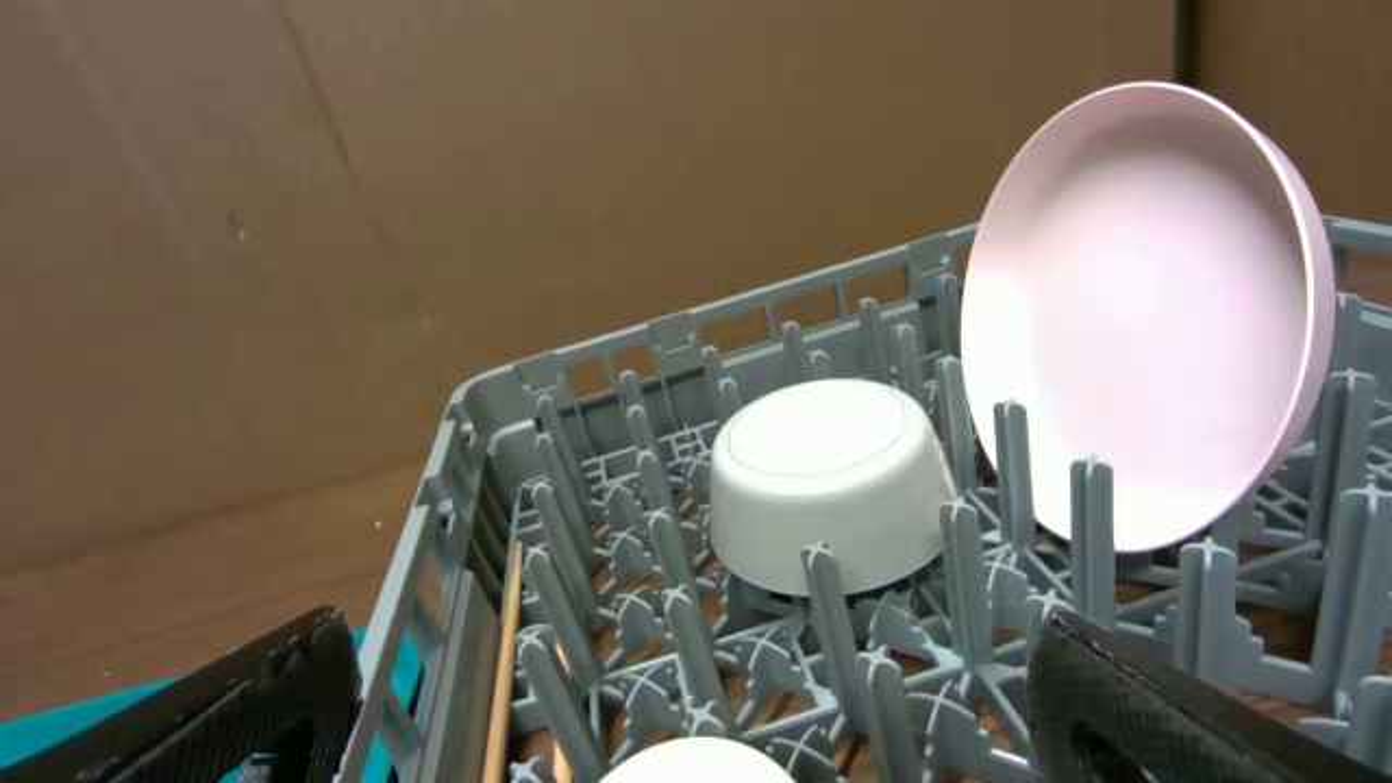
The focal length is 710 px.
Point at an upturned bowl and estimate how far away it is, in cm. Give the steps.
Pixel: (827, 479)
Edges: (710, 488), (953, 488)
Apparent span = 953 - 710 = 243 px
True span ≈ 10.3 cm
Distance from the camera = focal length * true span / apparent span = 710 * 10.3 / 243 = 30.1 cm
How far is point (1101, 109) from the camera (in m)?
0.286
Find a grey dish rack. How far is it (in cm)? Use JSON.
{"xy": [470, 436], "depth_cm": 43.9}
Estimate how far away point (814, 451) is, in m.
0.296
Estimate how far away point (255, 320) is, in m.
0.566
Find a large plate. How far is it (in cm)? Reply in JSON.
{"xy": [1142, 316], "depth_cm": 29.2}
